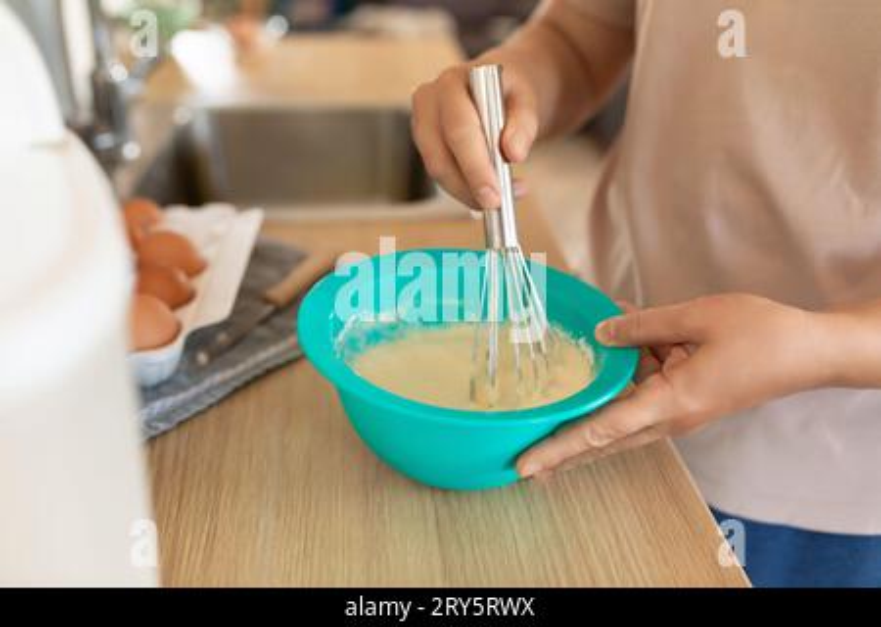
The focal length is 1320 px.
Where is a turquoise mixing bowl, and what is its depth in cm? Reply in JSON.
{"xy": [431, 426], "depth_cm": 85.1}
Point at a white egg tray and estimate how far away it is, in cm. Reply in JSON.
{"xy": [210, 285], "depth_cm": 107.6}
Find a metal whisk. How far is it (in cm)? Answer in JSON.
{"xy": [506, 277], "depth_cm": 94.6}
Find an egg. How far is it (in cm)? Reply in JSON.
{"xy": [171, 251], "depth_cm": 109.5}
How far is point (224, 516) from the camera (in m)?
0.890
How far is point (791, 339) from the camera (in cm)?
86.2
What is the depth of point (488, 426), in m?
0.844
